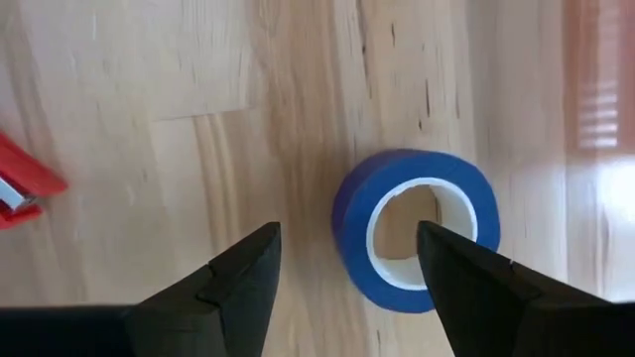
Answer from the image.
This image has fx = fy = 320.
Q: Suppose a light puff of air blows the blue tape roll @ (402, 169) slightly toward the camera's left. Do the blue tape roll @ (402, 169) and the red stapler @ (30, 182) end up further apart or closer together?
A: closer together
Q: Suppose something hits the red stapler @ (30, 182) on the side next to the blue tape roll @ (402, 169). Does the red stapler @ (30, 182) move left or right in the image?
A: left
